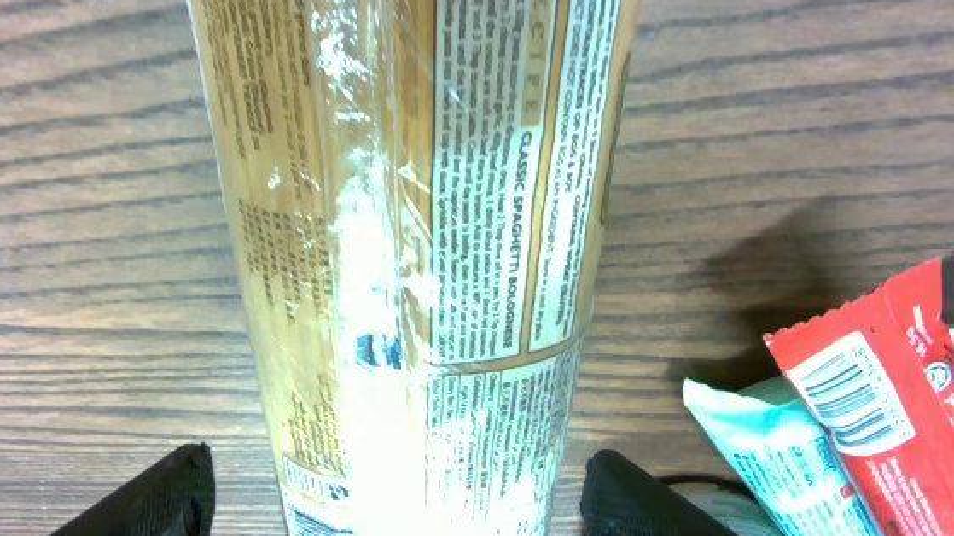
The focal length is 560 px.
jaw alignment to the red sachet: Right by 9.6 cm, up by 0.7 cm.
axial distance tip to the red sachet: 2.5 cm.
